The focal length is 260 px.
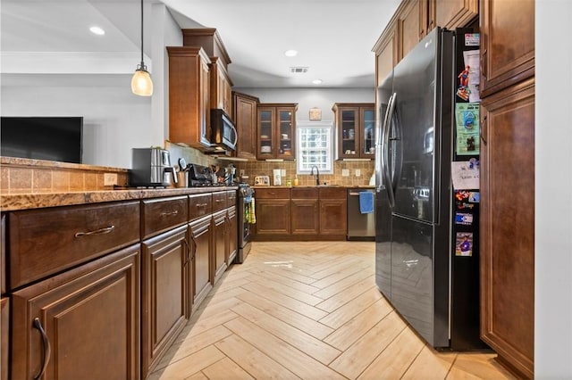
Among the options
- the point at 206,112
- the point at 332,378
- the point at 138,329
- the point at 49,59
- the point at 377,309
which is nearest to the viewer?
the point at 138,329

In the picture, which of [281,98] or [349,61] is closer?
[349,61]

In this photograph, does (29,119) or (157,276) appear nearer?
(157,276)

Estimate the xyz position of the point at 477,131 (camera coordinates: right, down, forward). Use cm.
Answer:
(100, -31, 139)

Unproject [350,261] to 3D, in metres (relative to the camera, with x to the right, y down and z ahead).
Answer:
(0.76, 0.84, 3.09)

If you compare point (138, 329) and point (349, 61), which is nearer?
point (138, 329)

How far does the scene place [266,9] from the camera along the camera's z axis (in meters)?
2.55

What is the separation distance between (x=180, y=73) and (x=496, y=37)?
2.44 metres

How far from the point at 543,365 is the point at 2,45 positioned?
5402 millimetres

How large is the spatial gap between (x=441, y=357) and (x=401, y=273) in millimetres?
498

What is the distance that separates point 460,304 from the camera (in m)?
1.42

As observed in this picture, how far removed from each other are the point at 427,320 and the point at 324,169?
3506 mm

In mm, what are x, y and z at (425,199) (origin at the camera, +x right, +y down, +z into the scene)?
(784, 53, 1484)

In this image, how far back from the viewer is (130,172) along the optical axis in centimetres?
195

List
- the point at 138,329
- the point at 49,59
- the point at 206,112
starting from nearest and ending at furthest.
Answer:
the point at 138,329 < the point at 206,112 < the point at 49,59

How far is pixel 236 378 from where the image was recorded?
122 centimetres

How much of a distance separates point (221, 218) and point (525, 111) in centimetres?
210

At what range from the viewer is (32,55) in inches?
138

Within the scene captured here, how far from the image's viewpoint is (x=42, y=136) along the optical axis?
144 inches

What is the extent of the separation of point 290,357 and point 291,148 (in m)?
3.52

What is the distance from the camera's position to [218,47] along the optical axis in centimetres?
317

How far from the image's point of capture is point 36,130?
3.66 meters

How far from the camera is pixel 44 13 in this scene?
264cm
